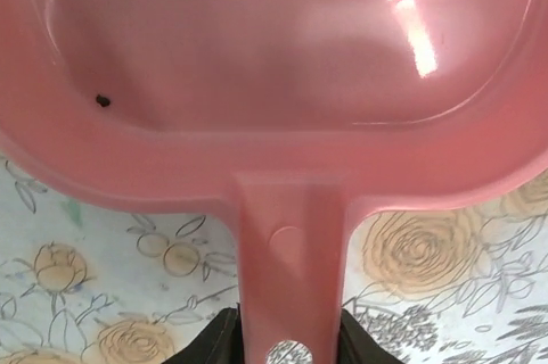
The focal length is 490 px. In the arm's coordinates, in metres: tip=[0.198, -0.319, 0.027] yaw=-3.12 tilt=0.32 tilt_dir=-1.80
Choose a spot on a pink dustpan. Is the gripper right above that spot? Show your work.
Pink dustpan: at (291, 104)
Where the gripper would land: (287, 313)
Error right in the picture ≈ 0.001 m
Error up in the picture ≈ 0.059 m
Picture right, in the arm's axes = (cos(yaw), sin(yaw)) = (cos(-3.12), sin(-3.12)) = (-1.000, -0.022)
Picture up, in the arm's axes = (-sin(yaw), cos(yaw)) = (0.022, -1.000)
Move = error right × picture right + error up × picture up = 0.001 × (-1.000, -0.022) + 0.059 × (0.022, -1.000) = (0.000, -0.059) m
Target = tip + move = (0.198, -0.319) + (0.000, -0.059) = (0.198, -0.378) m
Distance to move = √(0.000² + (-0.059)²) = 0.059 m
Lined up (within 0.02 m)? 0.059 ≥ 0.02, so no
